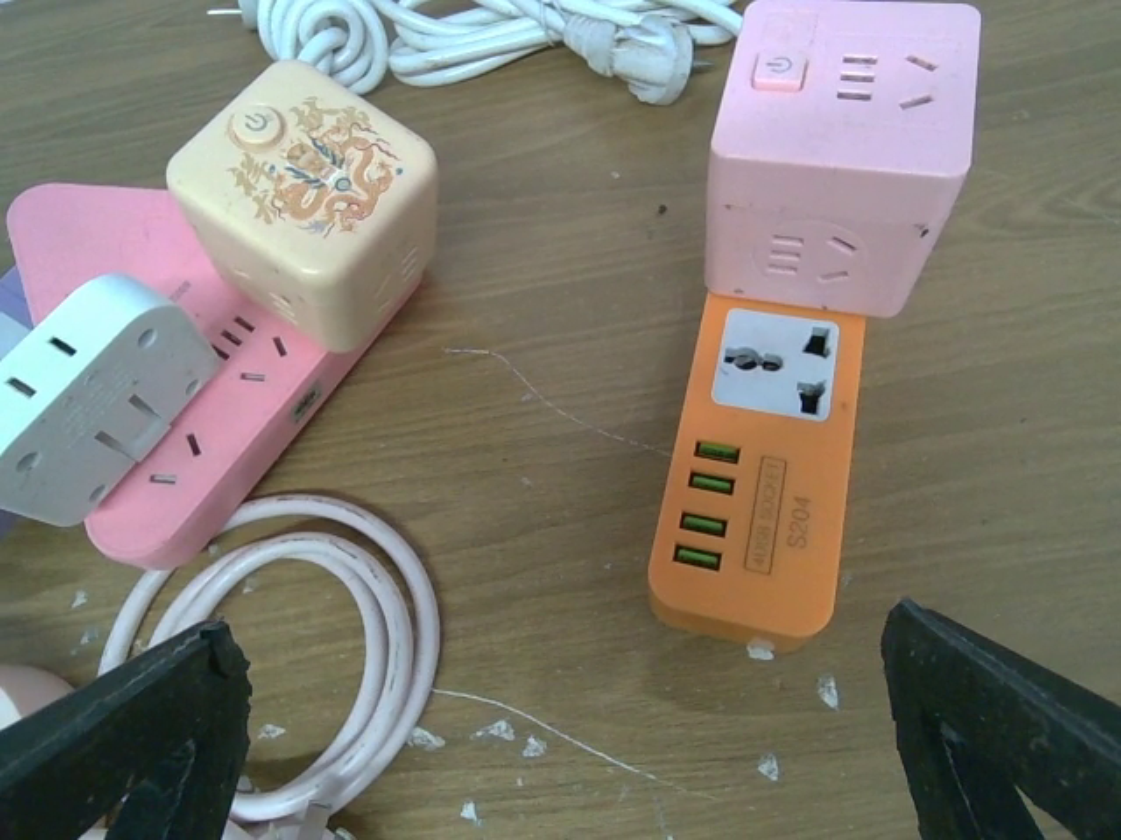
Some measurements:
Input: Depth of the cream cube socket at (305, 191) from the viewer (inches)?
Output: 7.2 in.
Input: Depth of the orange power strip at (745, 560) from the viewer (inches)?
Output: 7.2 in.
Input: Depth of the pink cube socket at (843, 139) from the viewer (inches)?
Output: 6.4 in.
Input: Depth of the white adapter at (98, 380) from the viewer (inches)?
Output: 6.7 in.
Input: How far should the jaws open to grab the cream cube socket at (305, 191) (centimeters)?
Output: 7.4 cm.
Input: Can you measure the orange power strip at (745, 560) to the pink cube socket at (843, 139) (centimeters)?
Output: 10.8 cm.
